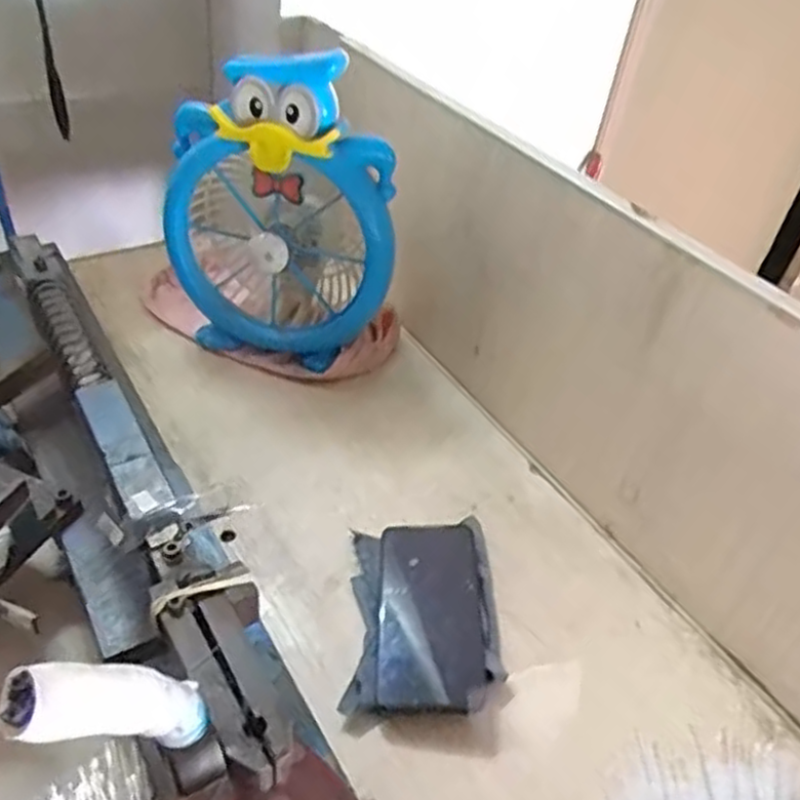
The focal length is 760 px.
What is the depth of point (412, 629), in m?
0.567
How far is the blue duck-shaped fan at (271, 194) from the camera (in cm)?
75.8
